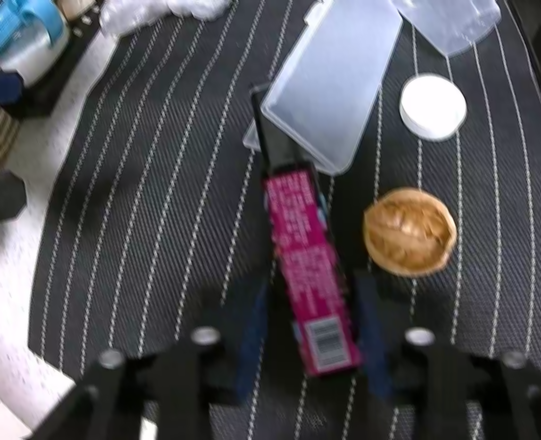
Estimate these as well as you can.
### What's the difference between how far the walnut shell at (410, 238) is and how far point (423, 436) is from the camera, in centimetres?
~7.0 cm

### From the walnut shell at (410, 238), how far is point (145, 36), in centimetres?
~23.0 cm

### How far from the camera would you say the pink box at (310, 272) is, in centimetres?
~10.9 cm

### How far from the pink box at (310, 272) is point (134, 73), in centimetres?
~18.3 cm

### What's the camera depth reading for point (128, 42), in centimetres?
~20.7 cm

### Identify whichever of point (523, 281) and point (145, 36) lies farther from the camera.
point (145, 36)

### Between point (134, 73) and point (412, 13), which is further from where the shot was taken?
point (134, 73)

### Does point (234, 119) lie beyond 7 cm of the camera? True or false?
true

